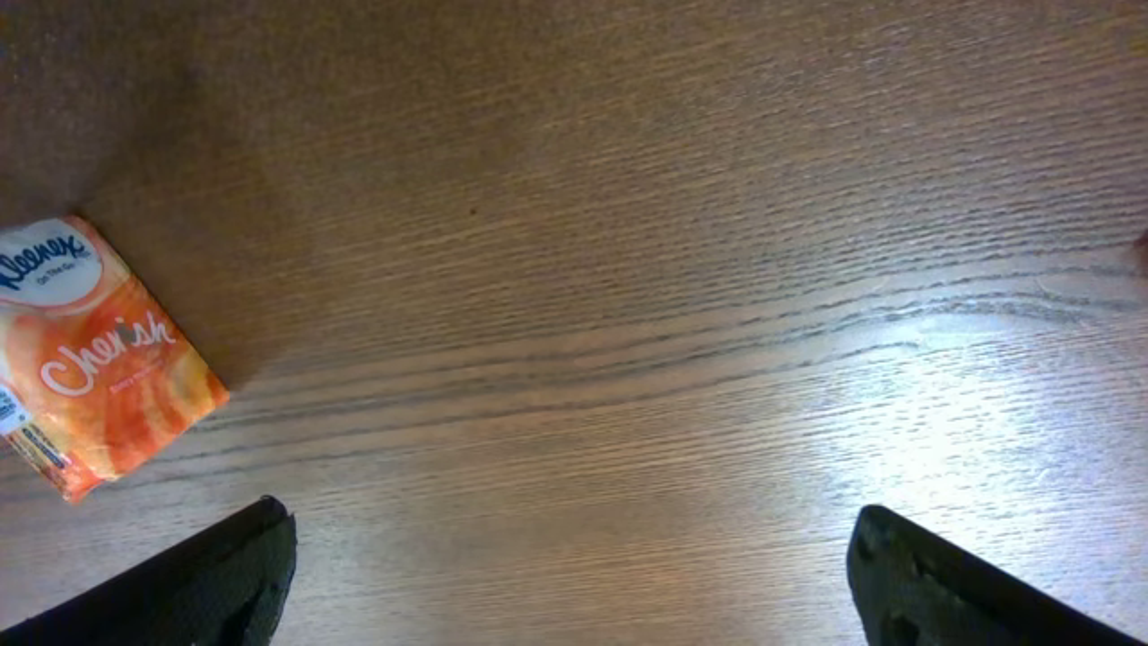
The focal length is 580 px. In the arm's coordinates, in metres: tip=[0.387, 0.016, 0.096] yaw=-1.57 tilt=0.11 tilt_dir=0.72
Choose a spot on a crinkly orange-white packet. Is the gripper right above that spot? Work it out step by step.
Crinkly orange-white packet: pixel (110, 384)
Spot straight below the gripper: (593, 321)
Offset right in the image ≈ -0.148 m
Offset up in the image ≈ -0.014 m
Image right, in the arm's axes = (cos(yaw), sin(yaw)) = (cos(-1.57), sin(-1.57)) = (0.001, -1.000)
Image up, in the arm's axes = (-sin(yaw), cos(yaw)) = (1.000, 0.001)
Move = offset right × image right + offset up × image up = -0.148 × (0.001, -1.000) + (-0.014) × (1.000, 0.001) = (-0.014, 0.148) m
Target = tip + move = (0.387, 0.016) + (-0.014, 0.148) = (0.373, 0.164) m
Distance to move = √((-0.014)² + 0.148²) = 0.149 m
Lined up (within 0.02 m)? 0.149 ≥ 0.02, so no
